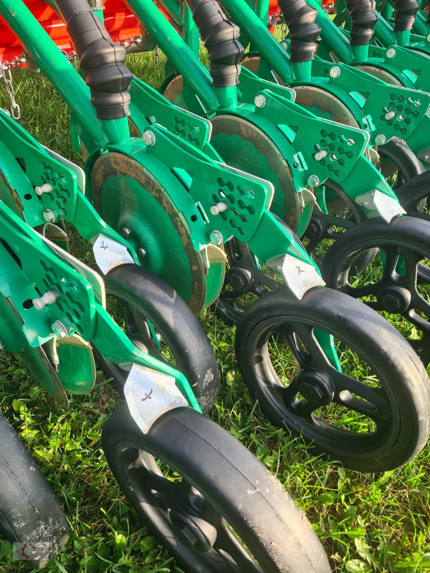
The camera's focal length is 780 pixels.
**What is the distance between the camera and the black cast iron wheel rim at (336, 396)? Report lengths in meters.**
1.24

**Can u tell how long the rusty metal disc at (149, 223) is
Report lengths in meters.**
0.30

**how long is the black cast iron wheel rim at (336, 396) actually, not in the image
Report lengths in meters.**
0.28

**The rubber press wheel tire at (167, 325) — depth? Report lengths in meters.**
1.16

